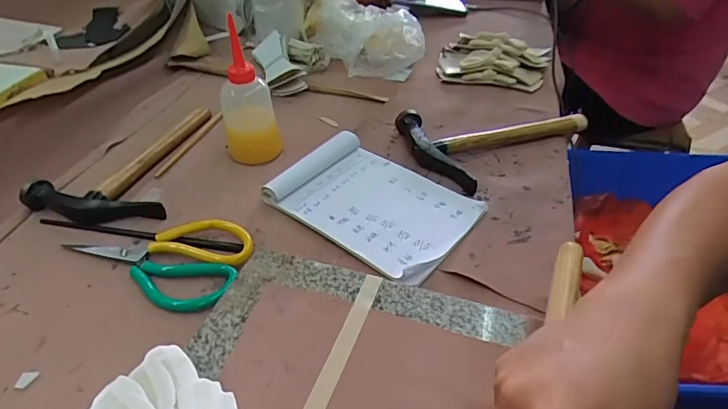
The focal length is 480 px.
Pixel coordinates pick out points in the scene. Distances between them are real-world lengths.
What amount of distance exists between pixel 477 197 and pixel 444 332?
20.3 cm

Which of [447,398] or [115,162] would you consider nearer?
[447,398]

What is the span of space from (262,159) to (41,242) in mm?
250

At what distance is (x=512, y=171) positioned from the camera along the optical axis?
22.50 inches

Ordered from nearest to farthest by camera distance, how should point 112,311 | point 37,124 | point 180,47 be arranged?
point 112,311 → point 37,124 → point 180,47

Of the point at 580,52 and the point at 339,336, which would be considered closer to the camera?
the point at 339,336

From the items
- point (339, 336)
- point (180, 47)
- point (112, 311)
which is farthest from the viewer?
point (180, 47)

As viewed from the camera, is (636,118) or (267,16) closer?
(267,16)

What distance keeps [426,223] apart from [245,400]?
248 mm

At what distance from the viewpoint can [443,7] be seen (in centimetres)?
100.4

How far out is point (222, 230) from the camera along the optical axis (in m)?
0.490

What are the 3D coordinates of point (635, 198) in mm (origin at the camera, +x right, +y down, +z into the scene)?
(567, -13, 1009)

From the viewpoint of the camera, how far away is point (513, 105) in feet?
2.278

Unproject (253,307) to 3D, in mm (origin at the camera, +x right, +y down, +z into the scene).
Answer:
(-92, 86, 402)

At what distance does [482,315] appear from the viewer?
0.392 meters

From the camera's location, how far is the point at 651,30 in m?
0.988

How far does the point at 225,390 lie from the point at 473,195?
32.8 centimetres

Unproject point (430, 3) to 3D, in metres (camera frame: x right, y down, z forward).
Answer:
(0.139, -0.418, 1.003)

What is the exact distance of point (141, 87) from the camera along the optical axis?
69.7cm

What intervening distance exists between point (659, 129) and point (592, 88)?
0.675ft

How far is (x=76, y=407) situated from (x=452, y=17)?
0.906m

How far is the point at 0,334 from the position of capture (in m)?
0.414

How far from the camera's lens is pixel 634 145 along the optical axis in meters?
1.118
